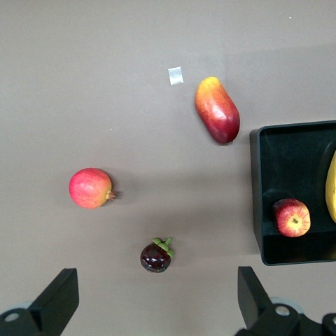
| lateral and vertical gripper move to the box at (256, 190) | Right 15.2 cm, then up 0.0 cm. |
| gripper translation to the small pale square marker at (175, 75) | Right 0.9 cm, then up 21.1 cm, then forward 36.3 cm. |
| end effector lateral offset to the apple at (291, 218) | Right 21.7 cm. |
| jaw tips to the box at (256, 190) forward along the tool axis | 32.0 cm. |
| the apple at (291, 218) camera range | 48.7 cm. |
